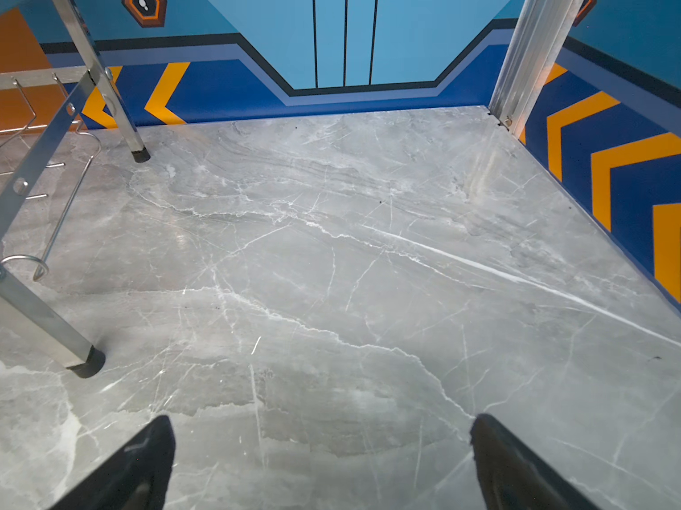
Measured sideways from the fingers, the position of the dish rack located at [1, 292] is 13.7 cm left.
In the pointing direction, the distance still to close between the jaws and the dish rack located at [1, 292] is 5.0 cm.
